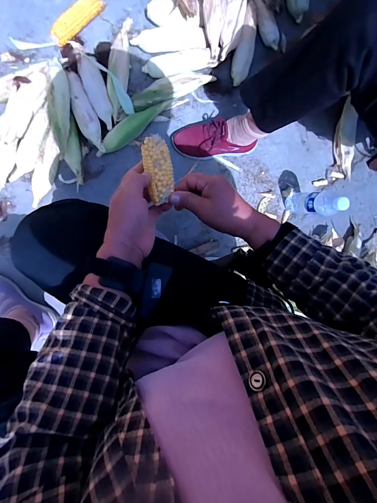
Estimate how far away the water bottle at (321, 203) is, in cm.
72.8
